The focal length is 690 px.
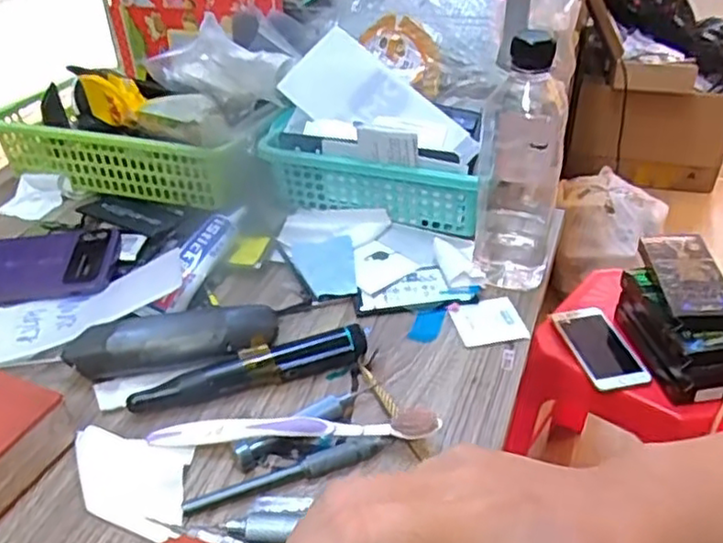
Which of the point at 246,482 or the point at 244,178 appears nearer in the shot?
the point at 246,482

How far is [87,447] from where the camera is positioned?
1.417 ft

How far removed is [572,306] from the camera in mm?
990

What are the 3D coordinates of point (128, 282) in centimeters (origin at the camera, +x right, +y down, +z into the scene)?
(-18.4, 0.9, 54.7)

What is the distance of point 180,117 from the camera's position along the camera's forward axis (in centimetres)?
61.4

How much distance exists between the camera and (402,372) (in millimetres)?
479

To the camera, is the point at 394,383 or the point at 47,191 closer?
the point at 394,383

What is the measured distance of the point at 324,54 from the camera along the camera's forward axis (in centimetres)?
64.4

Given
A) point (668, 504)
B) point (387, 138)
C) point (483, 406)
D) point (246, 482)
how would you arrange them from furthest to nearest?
1. point (387, 138)
2. point (483, 406)
3. point (246, 482)
4. point (668, 504)

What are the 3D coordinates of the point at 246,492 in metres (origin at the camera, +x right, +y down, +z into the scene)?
(-0.067, 0.128, 0.401)

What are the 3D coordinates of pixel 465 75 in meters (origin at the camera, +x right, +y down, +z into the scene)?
(0.096, -0.180, 0.630)

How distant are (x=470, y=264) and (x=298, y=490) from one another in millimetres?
226

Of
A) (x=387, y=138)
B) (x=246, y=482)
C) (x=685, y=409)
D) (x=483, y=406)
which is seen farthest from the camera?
(x=685, y=409)

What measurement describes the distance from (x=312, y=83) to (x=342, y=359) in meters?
0.28

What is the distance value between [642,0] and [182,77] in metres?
1.87

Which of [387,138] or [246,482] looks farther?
[387,138]

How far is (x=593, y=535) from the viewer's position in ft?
0.68

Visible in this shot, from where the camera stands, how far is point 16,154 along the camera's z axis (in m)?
0.71

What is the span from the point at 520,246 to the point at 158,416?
0.990ft

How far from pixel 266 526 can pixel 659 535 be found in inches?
8.64

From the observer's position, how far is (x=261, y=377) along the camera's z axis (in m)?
0.47

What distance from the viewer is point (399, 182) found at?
0.59 m

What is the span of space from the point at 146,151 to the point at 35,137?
12.3 centimetres
